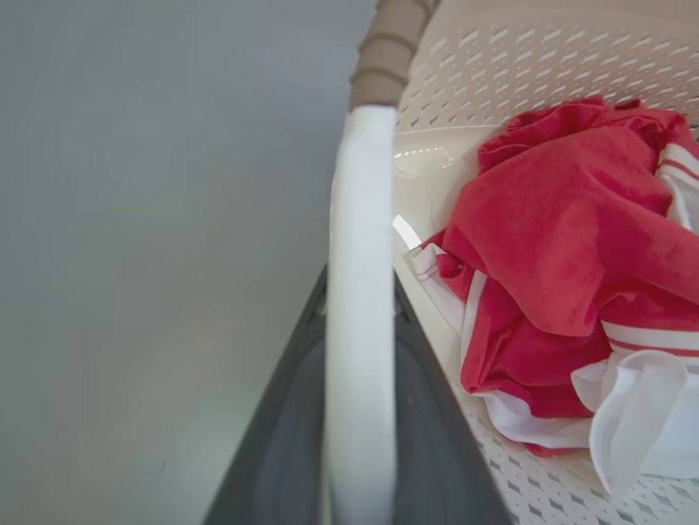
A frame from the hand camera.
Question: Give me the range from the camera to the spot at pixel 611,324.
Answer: It's about 19.6 cm away.

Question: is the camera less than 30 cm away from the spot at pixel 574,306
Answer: Yes

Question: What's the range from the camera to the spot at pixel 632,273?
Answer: Estimated at 17.7 cm.

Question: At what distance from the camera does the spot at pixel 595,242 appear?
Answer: Depth: 17.5 cm.

